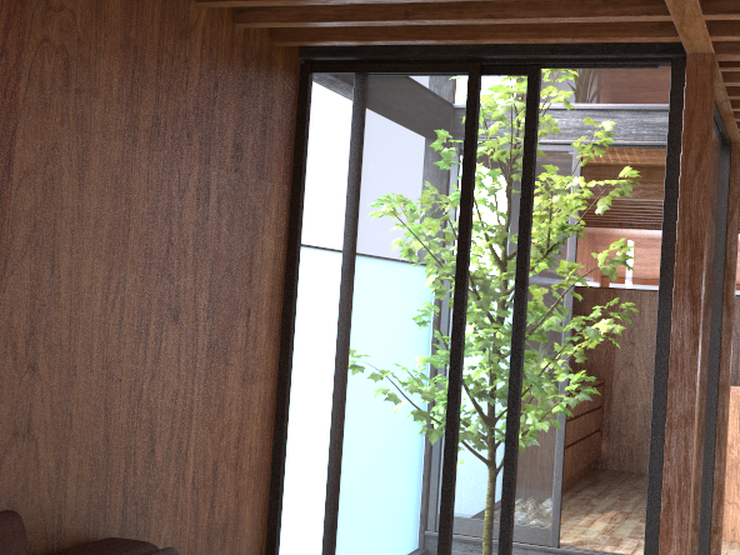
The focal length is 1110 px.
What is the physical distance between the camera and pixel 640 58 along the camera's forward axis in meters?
4.08

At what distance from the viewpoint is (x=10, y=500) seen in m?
3.07

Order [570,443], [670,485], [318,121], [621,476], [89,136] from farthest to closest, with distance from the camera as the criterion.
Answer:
[621,476]
[570,443]
[318,121]
[670,485]
[89,136]

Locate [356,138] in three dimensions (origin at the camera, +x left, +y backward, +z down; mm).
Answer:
(52, -4464, -562)

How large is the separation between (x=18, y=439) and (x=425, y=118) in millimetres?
2041

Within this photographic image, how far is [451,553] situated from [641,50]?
2042 mm

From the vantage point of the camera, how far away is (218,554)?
4160 mm

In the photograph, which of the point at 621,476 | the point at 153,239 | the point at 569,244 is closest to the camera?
the point at 153,239

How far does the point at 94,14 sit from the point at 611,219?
664 centimetres

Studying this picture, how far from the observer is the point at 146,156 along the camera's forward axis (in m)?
3.57

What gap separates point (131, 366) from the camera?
356 centimetres

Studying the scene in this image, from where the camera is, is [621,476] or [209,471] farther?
[621,476]

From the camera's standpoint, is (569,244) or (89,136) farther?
(569,244)

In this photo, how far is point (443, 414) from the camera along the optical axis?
4.29 meters

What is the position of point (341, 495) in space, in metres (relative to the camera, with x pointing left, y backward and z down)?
(0.11, -4.43, 0.86)

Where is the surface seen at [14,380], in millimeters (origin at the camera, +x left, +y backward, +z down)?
(953, -3048, 276)

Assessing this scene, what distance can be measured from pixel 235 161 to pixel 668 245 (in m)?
1.62

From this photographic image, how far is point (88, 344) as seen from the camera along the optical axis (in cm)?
334

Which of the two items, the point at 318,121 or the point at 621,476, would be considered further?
the point at 621,476

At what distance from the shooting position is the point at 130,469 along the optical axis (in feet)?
11.8

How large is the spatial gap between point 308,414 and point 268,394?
181mm

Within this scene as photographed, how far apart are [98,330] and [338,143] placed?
1.48 m

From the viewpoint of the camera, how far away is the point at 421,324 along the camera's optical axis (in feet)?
14.2
